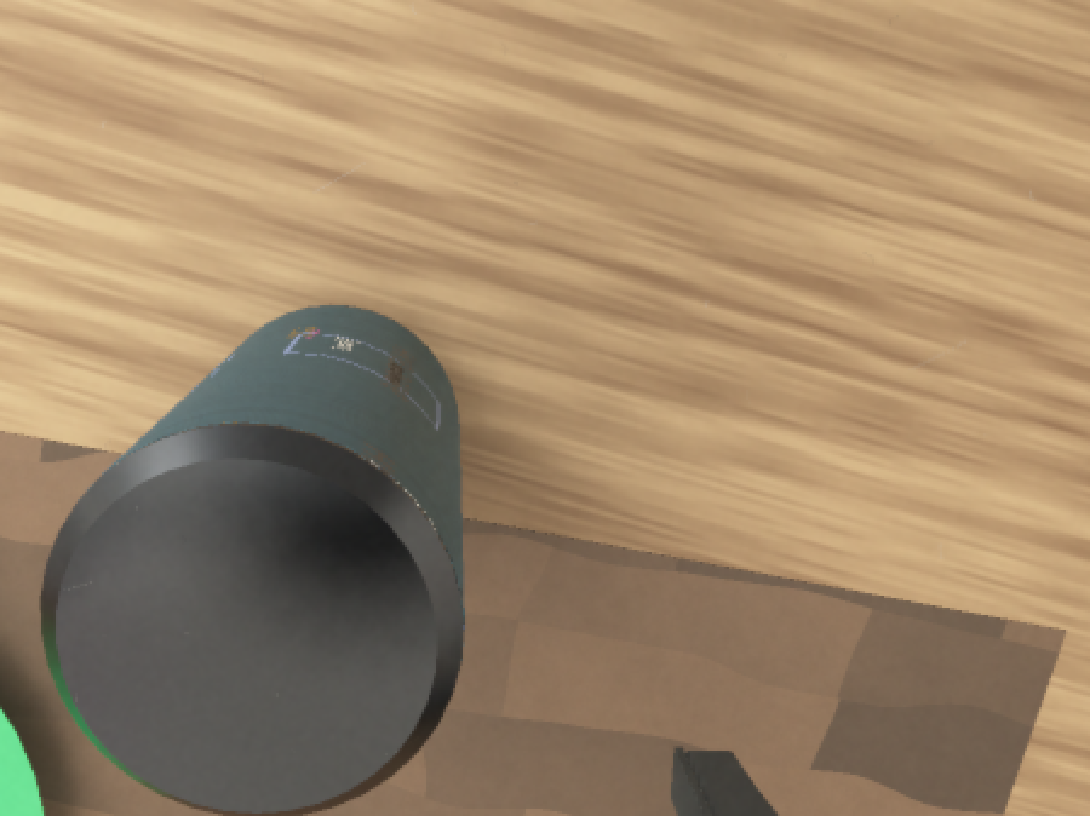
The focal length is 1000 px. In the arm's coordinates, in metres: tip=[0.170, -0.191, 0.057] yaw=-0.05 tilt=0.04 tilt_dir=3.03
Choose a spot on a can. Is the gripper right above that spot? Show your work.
Can: at (272, 575)
Where the gripper would land: (298, 668)
Offset right in the picture ≈ -0.004 m
Offset up in the picture ≈ 0.015 m
Picture right, in the arm's axes = (cos(yaw), sin(yaw)) = (cos(-0.05), sin(-0.05)) = (0.999, -0.050)
Picture up, in the arm's axes = (-sin(yaw), cos(yaw)) = (0.050, 0.999)
Move = offset right · picture right + offset up · picture up = -0.004 · (0.999, -0.050) + 0.015 · (0.050, 0.999) = (-0.003, 0.015) m
Goal = tip + move = (0.170, -0.191) + (-0.003, 0.015) = (0.167, -0.176) m
Length of the move = √((-0.003)² + 0.015²) = 0.015 m
Lined up (within 0.02 m)? 0.015 < 0.02, so yes
